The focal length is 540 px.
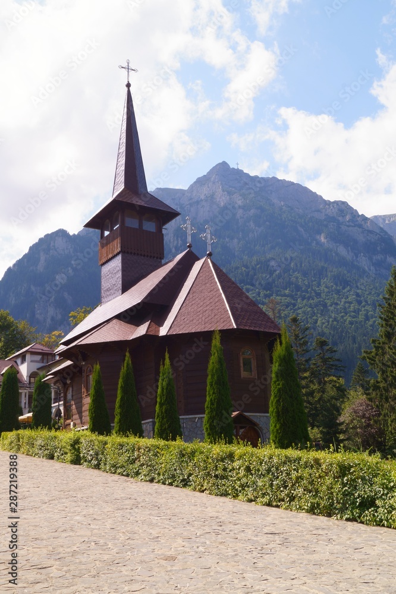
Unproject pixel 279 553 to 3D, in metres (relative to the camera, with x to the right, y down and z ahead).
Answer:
(1.11, 3.49, 7.40)

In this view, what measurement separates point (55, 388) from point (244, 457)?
38.4 m

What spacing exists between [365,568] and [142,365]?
18665mm

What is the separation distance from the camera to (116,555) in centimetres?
703

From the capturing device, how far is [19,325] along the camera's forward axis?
74.9 m

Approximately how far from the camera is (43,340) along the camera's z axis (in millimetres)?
78938

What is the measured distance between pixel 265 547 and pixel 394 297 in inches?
1525

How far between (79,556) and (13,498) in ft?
14.3

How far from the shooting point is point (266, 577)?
20.7ft

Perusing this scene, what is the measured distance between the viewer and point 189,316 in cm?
2347

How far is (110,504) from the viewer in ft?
36.6

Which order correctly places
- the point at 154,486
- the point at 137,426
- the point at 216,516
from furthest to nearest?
the point at 137,426 > the point at 154,486 > the point at 216,516

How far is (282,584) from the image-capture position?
6059 mm

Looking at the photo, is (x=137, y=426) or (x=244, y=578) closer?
(x=244, y=578)

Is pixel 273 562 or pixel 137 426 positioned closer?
pixel 273 562

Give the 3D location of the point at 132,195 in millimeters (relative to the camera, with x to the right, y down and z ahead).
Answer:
(-3887, -6088, 32469)

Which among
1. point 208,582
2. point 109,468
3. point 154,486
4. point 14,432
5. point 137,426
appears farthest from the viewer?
point 14,432

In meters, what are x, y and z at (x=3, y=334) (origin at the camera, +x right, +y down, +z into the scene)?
(-25.51, 4.87, 71.25)

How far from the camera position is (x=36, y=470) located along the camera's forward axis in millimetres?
17109

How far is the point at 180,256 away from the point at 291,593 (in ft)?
77.2

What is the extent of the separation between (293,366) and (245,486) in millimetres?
4504

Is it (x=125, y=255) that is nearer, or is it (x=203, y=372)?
(x=203, y=372)

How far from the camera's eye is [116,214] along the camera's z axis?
32125 mm
